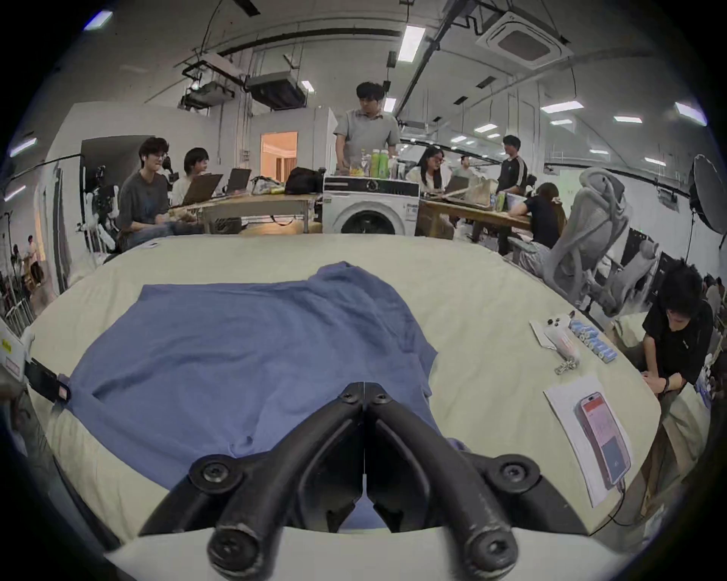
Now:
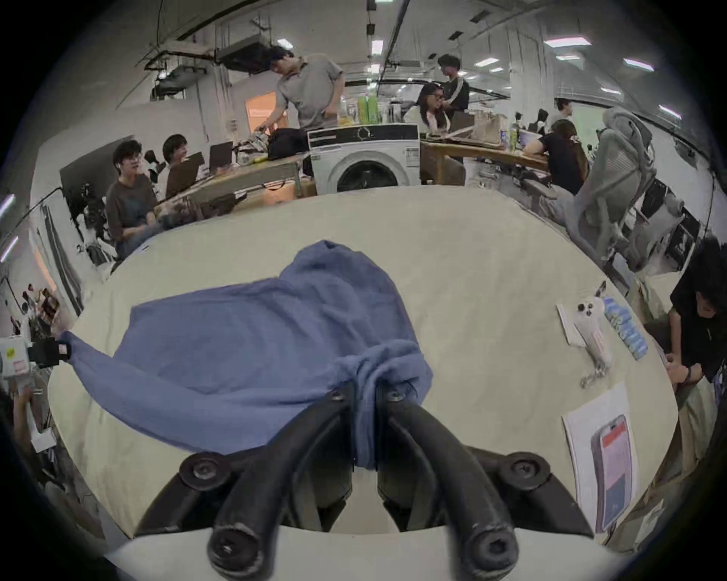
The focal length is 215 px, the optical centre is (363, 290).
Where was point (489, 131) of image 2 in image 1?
[479, 194]
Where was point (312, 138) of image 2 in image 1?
[326, 182]
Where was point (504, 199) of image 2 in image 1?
[489, 251]
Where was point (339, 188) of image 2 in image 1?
[342, 231]
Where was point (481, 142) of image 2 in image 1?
[472, 203]
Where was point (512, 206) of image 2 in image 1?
[495, 256]
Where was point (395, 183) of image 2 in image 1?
[393, 232]
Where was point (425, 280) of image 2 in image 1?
[424, 299]
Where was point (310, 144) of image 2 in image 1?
[324, 187]
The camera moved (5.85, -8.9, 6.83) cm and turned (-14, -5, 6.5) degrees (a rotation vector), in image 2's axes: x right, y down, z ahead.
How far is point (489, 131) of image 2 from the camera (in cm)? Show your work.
In image 1: (479, 194)
Lens distortion: too large to triangulate
Depth by eye ~ 84.5 cm
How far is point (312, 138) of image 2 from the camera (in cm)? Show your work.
In image 1: (326, 182)
Lens distortion: too large to triangulate
Depth by eye ~ 92.4 cm
